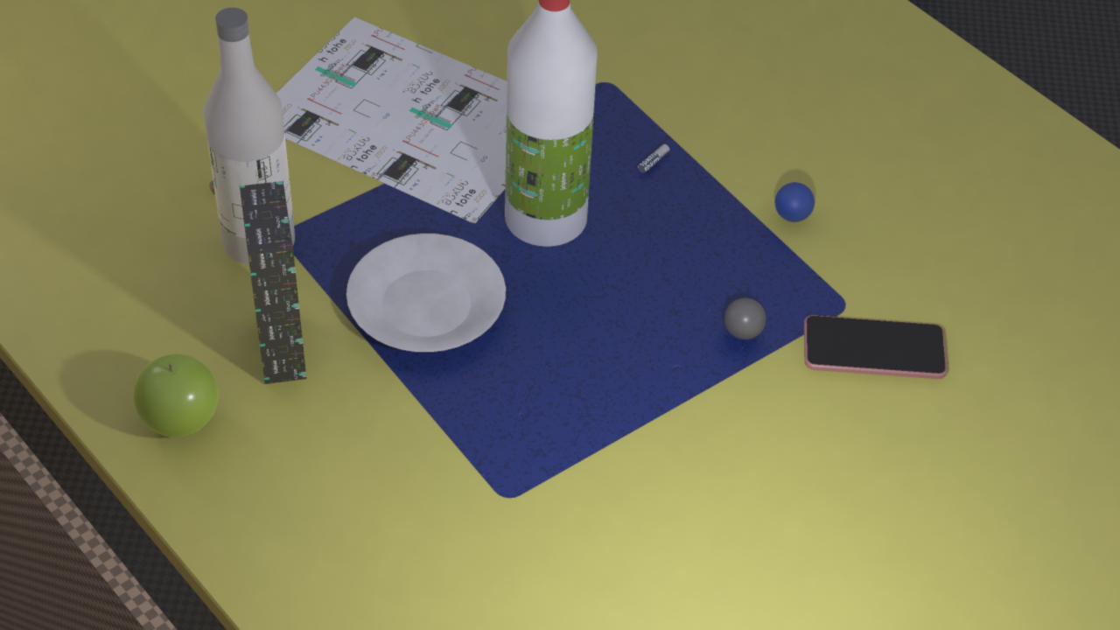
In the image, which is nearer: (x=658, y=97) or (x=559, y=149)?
(x=559, y=149)

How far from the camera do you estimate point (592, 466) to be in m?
1.866

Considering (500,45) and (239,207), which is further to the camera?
(500,45)

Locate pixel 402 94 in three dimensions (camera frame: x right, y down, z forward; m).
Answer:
(-0.179, -0.250, 2.200)

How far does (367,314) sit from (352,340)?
0.031 m

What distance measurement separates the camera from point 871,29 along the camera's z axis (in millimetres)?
2302

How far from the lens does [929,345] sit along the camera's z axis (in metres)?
1.969

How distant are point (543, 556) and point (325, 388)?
0.290 m

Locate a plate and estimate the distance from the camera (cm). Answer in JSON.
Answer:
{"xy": [426, 292], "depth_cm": 199.9}

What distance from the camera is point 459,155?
213.8cm

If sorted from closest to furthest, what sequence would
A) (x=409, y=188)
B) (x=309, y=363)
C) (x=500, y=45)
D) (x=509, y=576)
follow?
(x=509, y=576) → (x=309, y=363) → (x=409, y=188) → (x=500, y=45)

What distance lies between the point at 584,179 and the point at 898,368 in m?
0.373

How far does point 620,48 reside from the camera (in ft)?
7.432

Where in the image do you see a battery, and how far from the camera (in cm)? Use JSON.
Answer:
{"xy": [654, 158], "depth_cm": 213.1}

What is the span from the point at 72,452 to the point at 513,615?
4.428ft

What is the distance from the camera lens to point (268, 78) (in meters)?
2.212

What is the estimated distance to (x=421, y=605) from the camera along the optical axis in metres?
1.758

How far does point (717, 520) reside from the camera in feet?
6.003

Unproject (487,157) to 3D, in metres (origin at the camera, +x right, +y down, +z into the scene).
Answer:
(-0.079, -0.172, 2.137)
